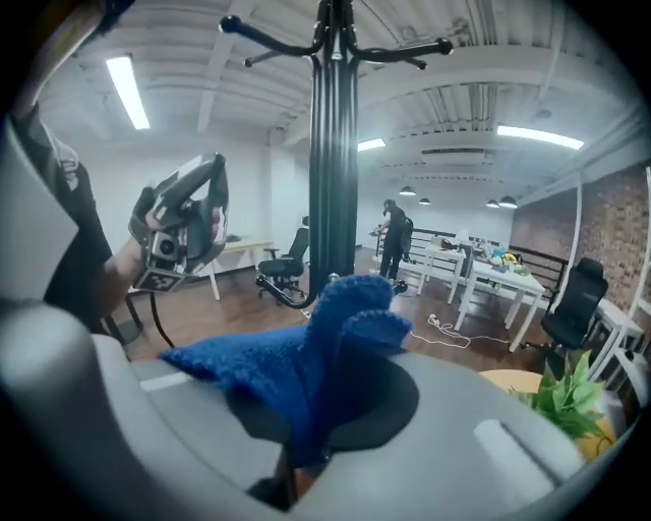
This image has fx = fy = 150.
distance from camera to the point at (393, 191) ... 18.2 feet
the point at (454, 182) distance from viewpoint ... 13.6 feet
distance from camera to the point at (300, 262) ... 7.6 feet
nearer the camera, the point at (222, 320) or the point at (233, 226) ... the point at (222, 320)
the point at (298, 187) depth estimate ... 11.8 feet
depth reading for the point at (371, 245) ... 17.8 feet
